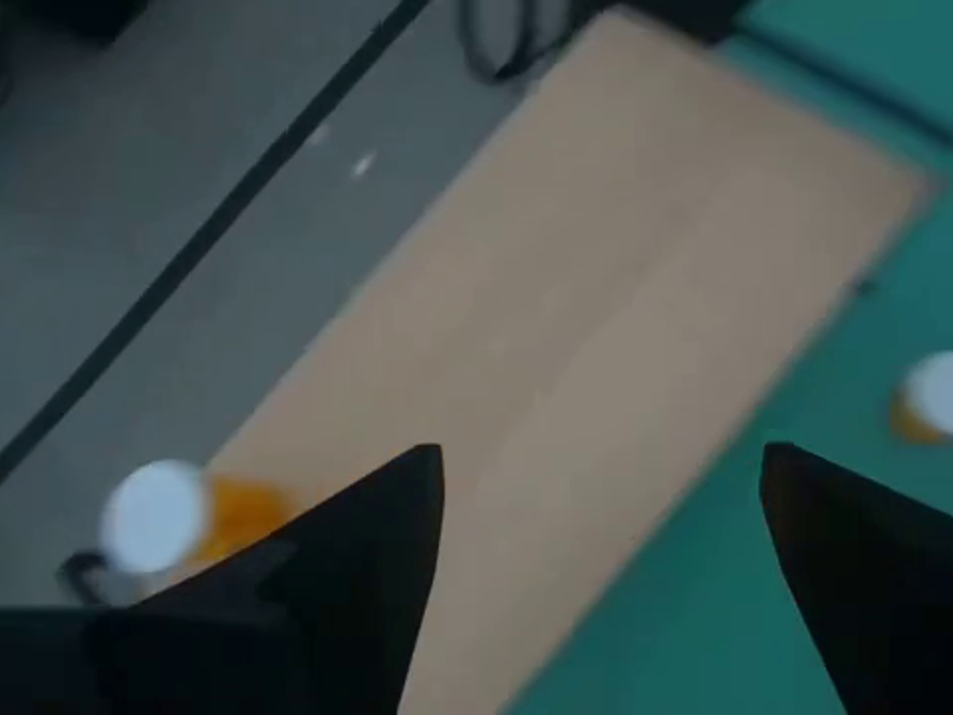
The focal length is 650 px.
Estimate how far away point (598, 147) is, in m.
0.34
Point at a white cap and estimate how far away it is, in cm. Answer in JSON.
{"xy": [153, 523], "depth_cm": 26.4}
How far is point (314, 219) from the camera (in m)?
1.61
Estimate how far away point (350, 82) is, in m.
1.69
